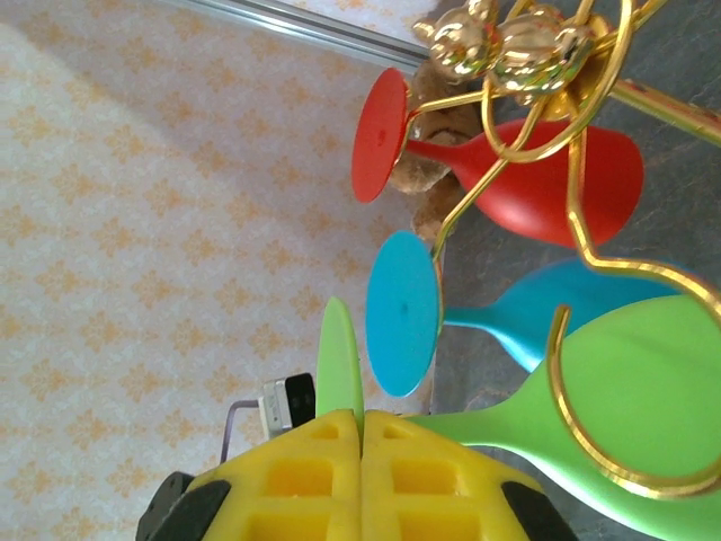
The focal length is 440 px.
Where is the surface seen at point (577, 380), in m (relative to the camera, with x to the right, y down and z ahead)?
(0.061, 0.033, 0.126)

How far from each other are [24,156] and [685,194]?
81.0 cm

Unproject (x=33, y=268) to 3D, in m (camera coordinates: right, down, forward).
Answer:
(-0.473, 0.003, 0.621)

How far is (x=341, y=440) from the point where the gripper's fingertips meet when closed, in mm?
18

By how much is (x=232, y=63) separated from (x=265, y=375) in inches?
20.49

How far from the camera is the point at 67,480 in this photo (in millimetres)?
630

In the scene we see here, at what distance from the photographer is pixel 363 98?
2.644 ft

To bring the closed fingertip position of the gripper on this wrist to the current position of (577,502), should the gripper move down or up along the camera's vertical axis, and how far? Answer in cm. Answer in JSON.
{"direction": "down", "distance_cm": 21.1}

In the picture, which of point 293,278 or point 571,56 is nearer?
point 571,56

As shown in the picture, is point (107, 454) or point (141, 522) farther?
point (107, 454)

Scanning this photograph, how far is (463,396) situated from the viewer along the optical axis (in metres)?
0.67

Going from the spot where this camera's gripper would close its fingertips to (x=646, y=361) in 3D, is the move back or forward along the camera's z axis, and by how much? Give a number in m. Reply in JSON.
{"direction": "forward", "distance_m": 0.025}

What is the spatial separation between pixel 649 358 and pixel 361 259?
68.4cm

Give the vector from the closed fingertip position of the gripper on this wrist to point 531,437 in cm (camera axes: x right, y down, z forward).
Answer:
(4.7, 1.4, 3.1)

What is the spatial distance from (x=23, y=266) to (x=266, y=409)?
0.50 metres

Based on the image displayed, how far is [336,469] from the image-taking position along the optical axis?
68 millimetres

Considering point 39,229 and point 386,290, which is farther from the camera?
point 39,229

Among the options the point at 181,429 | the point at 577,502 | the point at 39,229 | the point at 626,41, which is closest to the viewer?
the point at 626,41

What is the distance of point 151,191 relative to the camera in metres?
0.68

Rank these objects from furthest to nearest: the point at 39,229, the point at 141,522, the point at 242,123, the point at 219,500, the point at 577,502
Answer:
1. the point at 242,123
2. the point at 39,229
3. the point at 577,502
4. the point at 141,522
5. the point at 219,500

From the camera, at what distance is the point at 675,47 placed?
410mm

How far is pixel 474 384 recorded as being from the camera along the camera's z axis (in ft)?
2.12

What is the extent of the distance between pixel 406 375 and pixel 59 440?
2.184ft

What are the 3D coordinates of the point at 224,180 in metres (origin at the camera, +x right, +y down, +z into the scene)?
(-0.229, -0.140, 0.717)

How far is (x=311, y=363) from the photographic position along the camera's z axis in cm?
76.0

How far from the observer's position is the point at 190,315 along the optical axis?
0.69 metres

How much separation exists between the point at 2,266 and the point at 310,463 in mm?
733
